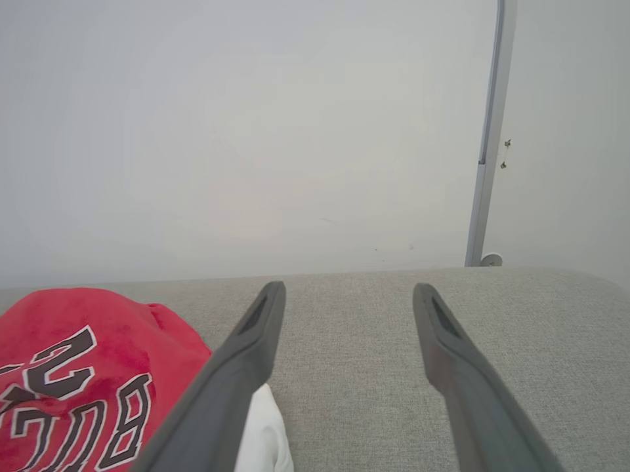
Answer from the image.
the camera and pixel (x=111, y=29) less than 20 centimetres apart? Write 1 for yes and 0 for no.
Answer: 0
the depth at pixel (x=602, y=330)? Round it.
Answer: 29 centimetres
I want to know how far pixel (x=399, y=284) is from the camera. Round it.
Answer: 38 centimetres
Range to pixel (x=181, y=246)? Round it.
Answer: 60 centimetres
Give an estimate of the distance between pixel (x=111, y=29) and pixel (x=181, y=246). Round it.
Answer: 33 centimetres
Please identify which of pixel (x=354, y=360) and pixel (x=365, y=102) is nearest the camera.
Answer: pixel (x=354, y=360)
Along the viewing direction, how far away is pixel (x=43, y=47)? Round it.
Answer: 47 centimetres
What distance is there between pixel (x=43, y=47) and pixel (x=399, y=284)? Round it.
Answer: 58 centimetres
